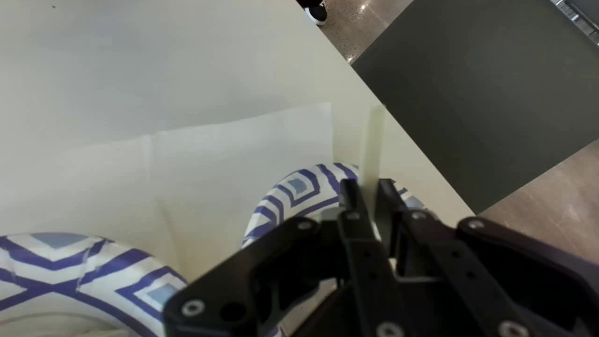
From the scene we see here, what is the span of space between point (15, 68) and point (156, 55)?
8.4 cm

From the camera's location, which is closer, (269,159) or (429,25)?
(269,159)

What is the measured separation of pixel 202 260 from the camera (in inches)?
7.83

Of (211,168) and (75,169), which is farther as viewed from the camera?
(211,168)

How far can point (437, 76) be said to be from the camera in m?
0.644

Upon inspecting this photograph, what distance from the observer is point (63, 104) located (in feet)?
0.687

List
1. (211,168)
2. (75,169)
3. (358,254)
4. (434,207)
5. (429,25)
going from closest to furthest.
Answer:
(358,254) < (75,169) < (211,168) < (434,207) < (429,25)

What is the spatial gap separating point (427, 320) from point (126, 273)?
0.134 metres

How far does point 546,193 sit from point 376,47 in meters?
1.787

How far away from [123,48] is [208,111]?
7.4 centimetres

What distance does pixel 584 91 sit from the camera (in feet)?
1.768

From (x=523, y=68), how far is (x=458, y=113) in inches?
4.71

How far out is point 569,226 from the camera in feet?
6.150

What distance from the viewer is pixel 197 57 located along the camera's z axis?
27.3 cm

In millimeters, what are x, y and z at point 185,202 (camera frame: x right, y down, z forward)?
(-72, 20, 211)

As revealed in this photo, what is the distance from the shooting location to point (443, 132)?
0.658 meters

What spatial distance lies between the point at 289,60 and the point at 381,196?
0.680 ft

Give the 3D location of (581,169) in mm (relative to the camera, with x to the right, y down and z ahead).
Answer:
(1840, -8, 2262)

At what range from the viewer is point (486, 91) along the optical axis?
607mm

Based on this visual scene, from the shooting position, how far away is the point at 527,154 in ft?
1.964

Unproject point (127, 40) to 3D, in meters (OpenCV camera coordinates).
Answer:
(-0.129, -0.095, 0.252)

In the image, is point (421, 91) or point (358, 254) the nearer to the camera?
point (358, 254)

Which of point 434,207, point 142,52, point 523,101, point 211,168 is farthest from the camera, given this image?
point 523,101
